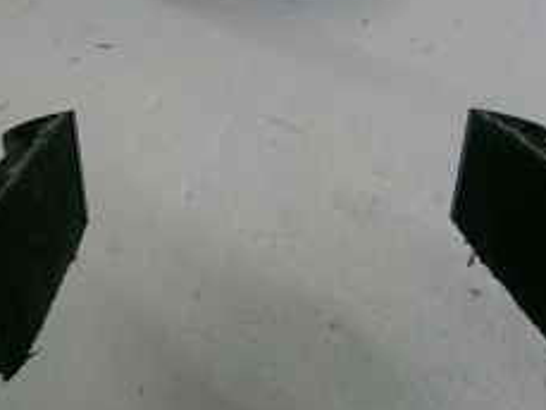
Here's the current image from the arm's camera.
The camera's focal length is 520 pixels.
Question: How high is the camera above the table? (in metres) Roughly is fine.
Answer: About 0.13 m.

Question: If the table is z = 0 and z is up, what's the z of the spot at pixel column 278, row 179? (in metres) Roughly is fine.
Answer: About 0.00 m.

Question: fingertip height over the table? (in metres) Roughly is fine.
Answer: About 0.04 m.

